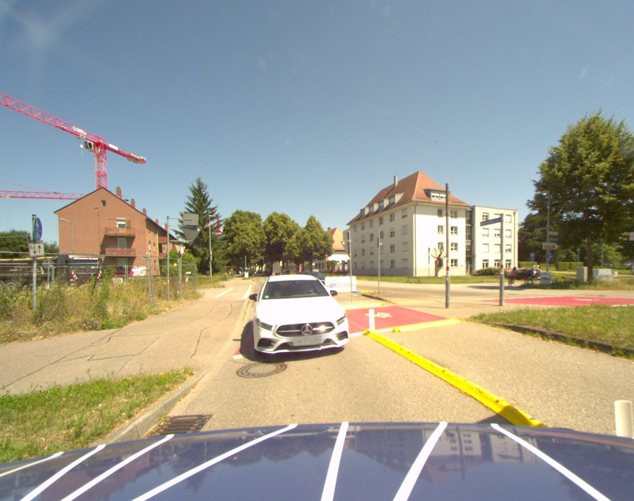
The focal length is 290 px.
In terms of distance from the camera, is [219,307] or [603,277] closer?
[219,307]

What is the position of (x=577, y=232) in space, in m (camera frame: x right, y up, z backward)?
(19.09, 1.36, -19.65)

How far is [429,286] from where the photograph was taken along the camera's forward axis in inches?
988

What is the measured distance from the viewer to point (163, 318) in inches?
404

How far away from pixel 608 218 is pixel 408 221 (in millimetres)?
28016

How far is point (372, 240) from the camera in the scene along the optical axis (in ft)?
189

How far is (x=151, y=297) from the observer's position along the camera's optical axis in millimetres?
11677

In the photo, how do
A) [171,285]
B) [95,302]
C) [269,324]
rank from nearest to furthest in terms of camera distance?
1. [269,324]
2. [95,302]
3. [171,285]

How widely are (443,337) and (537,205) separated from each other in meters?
20.4

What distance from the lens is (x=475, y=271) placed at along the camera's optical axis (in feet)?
142

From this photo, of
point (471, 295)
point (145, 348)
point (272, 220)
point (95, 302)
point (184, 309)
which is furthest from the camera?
point (272, 220)

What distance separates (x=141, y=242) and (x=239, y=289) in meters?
23.9

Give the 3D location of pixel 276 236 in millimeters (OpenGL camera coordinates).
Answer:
(-10061, 3481, -79168)

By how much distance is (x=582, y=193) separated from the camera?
1987 centimetres

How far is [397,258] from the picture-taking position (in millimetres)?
48655

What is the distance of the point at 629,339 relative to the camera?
4.87 meters

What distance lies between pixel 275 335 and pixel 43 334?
5.98m

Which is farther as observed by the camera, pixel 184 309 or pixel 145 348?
pixel 184 309

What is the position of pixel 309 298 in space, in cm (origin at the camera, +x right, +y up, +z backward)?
(-14, -120, -707)

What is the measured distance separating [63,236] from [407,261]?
156 ft

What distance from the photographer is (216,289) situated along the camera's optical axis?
28588 mm

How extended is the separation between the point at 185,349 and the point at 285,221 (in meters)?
75.1
